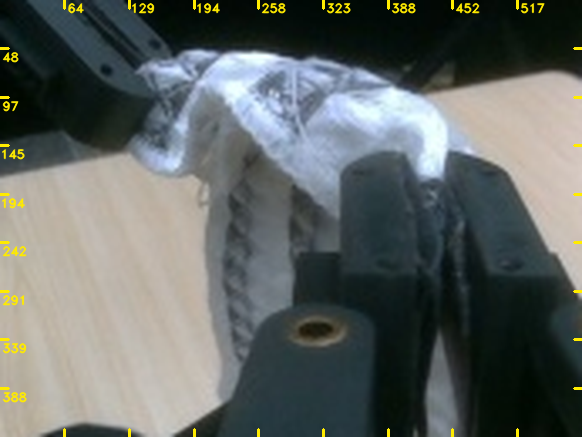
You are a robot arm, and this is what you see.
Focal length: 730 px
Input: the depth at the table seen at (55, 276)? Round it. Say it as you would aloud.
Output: Forty-four centimetres
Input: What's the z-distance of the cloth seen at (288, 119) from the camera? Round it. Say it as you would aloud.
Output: Eleven centimetres
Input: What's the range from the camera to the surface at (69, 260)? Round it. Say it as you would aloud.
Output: Forty-five centimetres
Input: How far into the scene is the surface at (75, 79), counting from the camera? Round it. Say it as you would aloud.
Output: Seventeen centimetres
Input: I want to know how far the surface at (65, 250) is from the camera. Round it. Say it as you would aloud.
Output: Forty-six centimetres
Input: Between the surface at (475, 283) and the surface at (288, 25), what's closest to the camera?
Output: The surface at (475, 283)
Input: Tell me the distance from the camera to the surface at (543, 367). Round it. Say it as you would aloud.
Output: Seven centimetres
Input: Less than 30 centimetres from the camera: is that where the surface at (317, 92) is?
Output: Yes
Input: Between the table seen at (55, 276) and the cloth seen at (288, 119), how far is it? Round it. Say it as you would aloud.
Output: Thirty-six centimetres
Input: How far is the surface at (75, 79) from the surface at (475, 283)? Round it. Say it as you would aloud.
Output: Twelve centimetres
